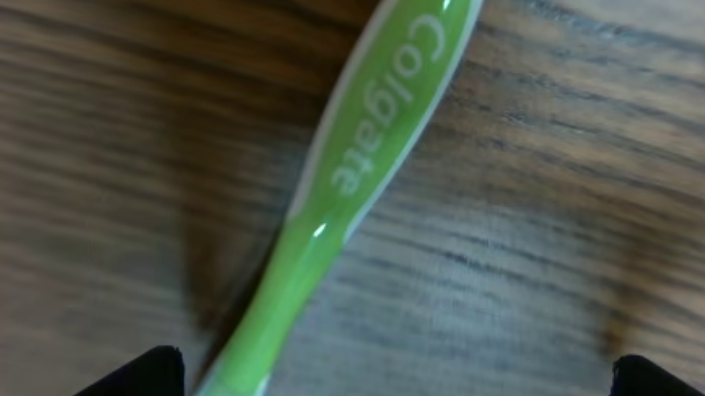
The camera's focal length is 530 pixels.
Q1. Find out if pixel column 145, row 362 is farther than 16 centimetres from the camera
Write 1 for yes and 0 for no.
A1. 0

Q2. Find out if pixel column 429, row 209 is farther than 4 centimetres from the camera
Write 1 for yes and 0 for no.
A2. 1

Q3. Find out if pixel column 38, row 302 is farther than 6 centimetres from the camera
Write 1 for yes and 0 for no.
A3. 1

